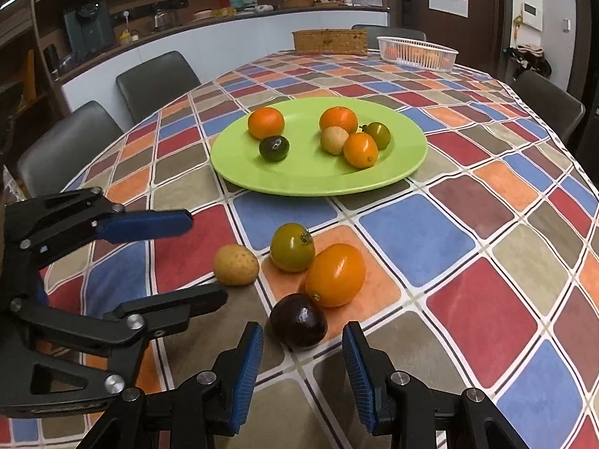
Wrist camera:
> Judging by the image, how wide do you think the dark fruit is?
(a) 10.7 centimeters (b) 20.7 centimeters (c) 5.6 centimeters (d) 2.9 centimeters
(d) 2.9 centimeters
> Please give distance of the checkered tablecloth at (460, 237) from the dark fruit at (298, 321).
(a) 7.7 centimeters (b) 13.5 centimeters
(b) 13.5 centimeters
